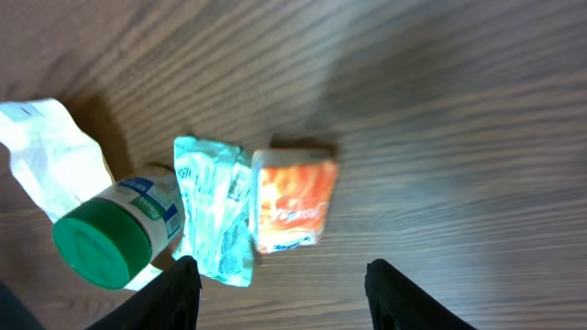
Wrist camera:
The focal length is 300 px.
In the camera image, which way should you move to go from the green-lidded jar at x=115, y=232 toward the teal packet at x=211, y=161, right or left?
Right.
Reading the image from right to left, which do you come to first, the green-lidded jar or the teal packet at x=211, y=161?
The teal packet.
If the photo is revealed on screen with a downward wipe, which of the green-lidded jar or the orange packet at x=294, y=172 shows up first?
The orange packet.
